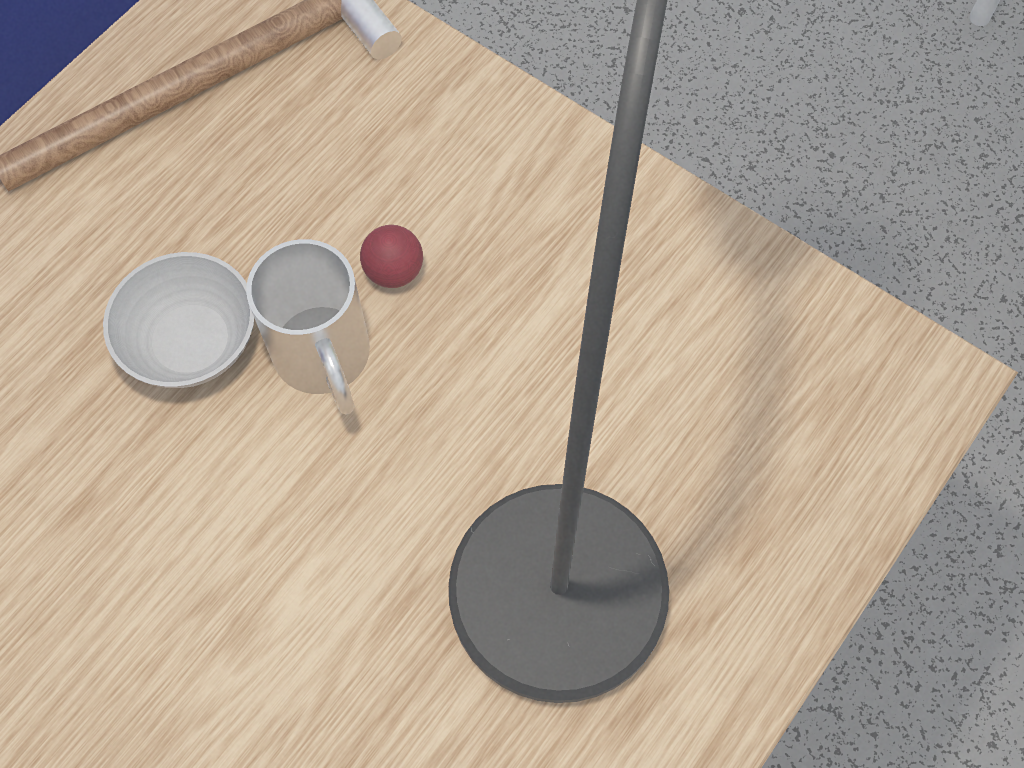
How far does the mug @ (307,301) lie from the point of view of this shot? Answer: 849 mm
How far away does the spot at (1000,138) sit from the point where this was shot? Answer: 1678 mm
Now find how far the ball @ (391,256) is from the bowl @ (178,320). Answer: 153 mm
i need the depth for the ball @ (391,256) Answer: 834 mm
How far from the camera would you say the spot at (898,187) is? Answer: 1647 mm
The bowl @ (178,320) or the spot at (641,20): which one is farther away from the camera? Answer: the bowl @ (178,320)
